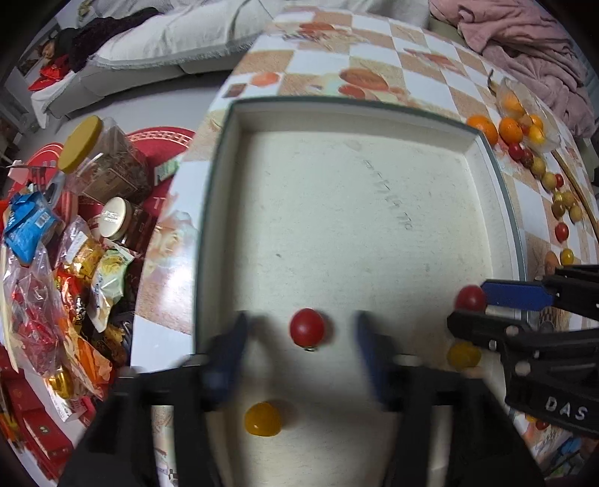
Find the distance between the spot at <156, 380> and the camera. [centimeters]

6.2 cm

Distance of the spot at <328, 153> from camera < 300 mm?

yep

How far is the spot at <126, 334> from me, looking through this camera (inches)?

9.5 in

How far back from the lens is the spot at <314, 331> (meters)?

0.114 m

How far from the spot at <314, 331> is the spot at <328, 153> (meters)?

0.121 m

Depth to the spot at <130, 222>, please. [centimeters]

29.8 cm

